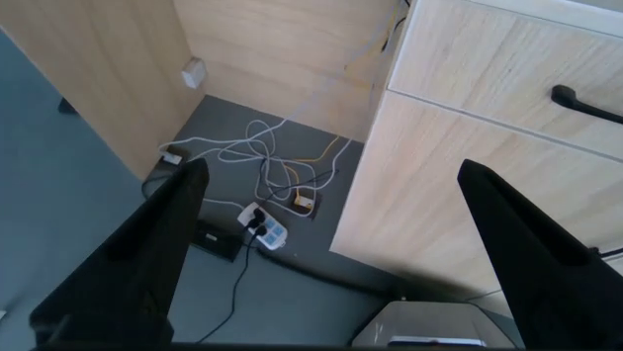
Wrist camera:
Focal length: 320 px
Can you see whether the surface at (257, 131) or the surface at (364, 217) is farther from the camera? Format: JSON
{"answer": "surface at (257, 131)"}
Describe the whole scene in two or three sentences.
The camera looks down at a grey floor where white, yellow and black cables lie tangled near a white power strip with black plugs in it. Light wood panels stand behind and to the left, and a light wood cabinet with a black handle is on the right. Two dark gripper fingers reach in from the sides, and part of a grey and white object shows at the bottom.
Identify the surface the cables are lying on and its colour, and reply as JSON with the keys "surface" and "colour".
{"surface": "floor", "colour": "grey"}
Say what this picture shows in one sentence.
A robot's or hand-held gripper's dark fingers frame a view of tangled cables and a power strip on the floor beside light wood furniture.
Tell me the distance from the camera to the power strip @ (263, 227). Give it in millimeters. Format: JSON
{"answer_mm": 1016}
